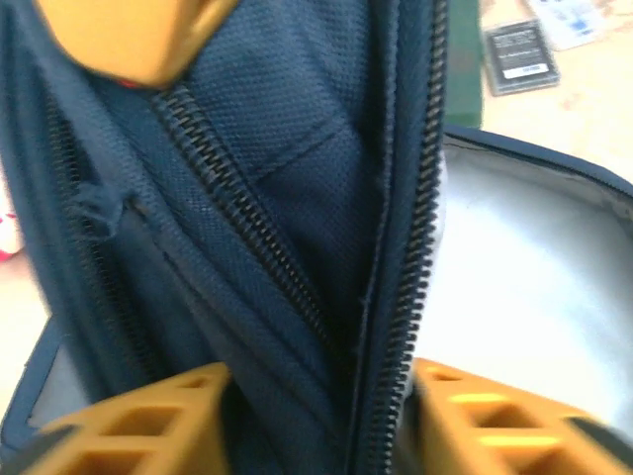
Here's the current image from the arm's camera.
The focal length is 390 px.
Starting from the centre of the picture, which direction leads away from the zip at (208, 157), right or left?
right

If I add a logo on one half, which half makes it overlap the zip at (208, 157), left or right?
left

